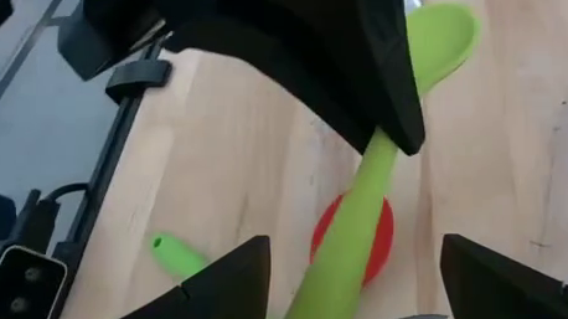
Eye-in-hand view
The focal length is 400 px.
I want the depth gap: how far behind the green spoon at pixel (x=382, y=161) is the surface at (x=423, y=245)? (Unit: centimeters)

The depth of the surface at (x=423, y=245) exceeds that of the green spoon at pixel (x=382, y=161) by 8.6 cm.

So how far is the surface at (x=0, y=262) from the green spoon at pixel (x=382, y=161)? (Unit: centimeters)

From the surface at (x=0, y=262) to the green spoon at pixel (x=382, y=161) it is 22.1 cm.

Find the depth of the surface at (x=177, y=230). (Unit: centimeters)

The camera is separated from the surface at (x=177, y=230) by 26.7 cm.

Find the depth of the surface at (x=433, y=193). (Unit: centimeters)

The surface at (x=433, y=193) appears at a camera distance of 22.8 cm.

what is distance between the surface at (x=488, y=117) and the surface at (x=423, y=245)
(Unit: centimeters)

The segment joining the surface at (x=488, y=117) and the surface at (x=423, y=245) has a length of 9.4 cm.

Let me know the depth of the surface at (x=488, y=117). (Unit: centimeters)

The camera sees the surface at (x=488, y=117) at a depth of 24.2 cm.

Could you work out the distance between the surface at (x=177, y=230) and the surface at (x=564, y=117)? (Unit: centimeters)

The straight-line distance between the surface at (x=177, y=230) and the surface at (x=564, y=117) is 25.2 cm.

